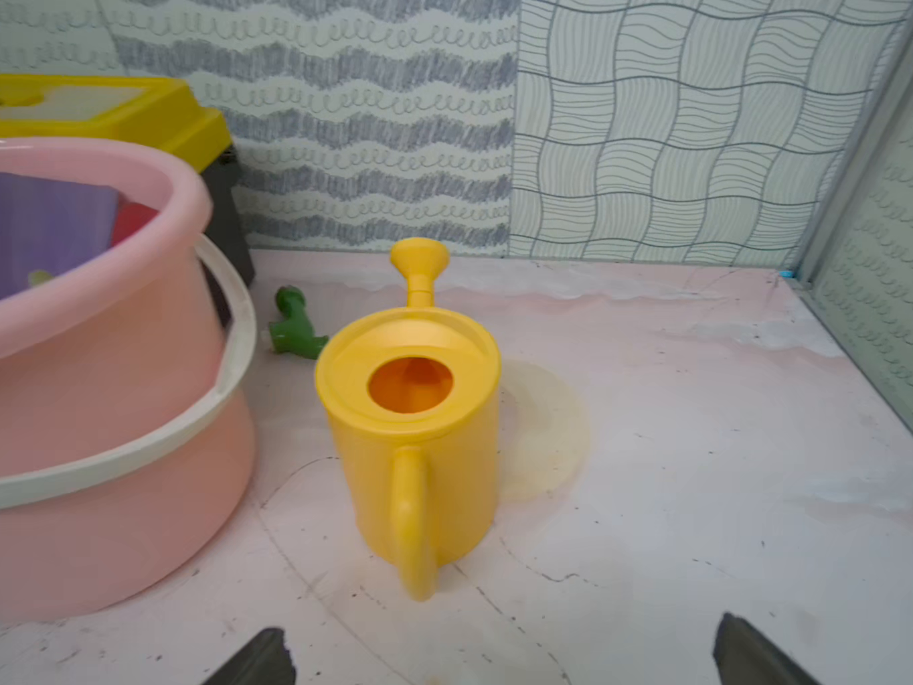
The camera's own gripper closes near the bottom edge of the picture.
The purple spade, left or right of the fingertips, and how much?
26.2 centimetres to the left, approximately.

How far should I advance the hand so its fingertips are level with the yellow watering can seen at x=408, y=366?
Something like 15.5 centimetres.

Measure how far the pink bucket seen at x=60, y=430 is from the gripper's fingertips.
19.2 centimetres.

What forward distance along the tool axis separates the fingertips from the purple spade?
About 20.4 centimetres along the axis.

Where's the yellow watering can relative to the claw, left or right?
Left, that's it.

